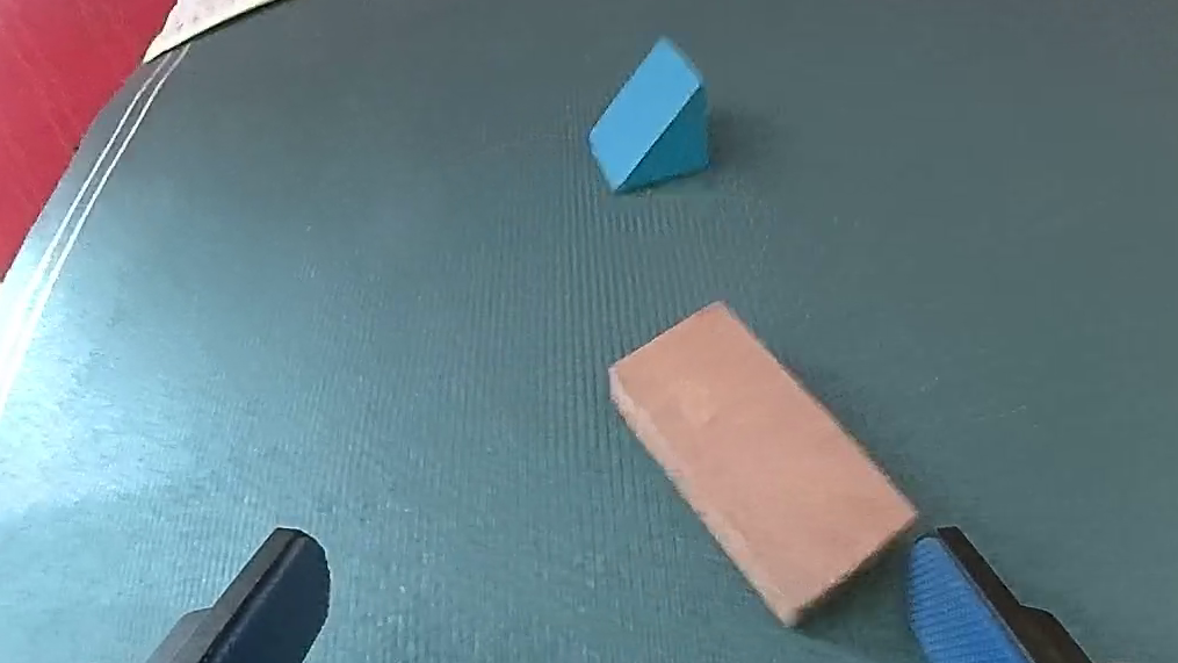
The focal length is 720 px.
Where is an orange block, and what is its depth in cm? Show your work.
Location: (801, 509)
Opposite edges: (691, 504), (815, 401)
Span in pixels = sqrt((815 - 691)^2 + (504 - 401)^2) = 161 px
Actual span: about 2.8 cm
Depth = focal length * actual span / span in pixels = 720 * 2.8 / 161 = 12.5 cm
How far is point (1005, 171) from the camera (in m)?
0.177
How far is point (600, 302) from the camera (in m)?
0.169
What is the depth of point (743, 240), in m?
0.174
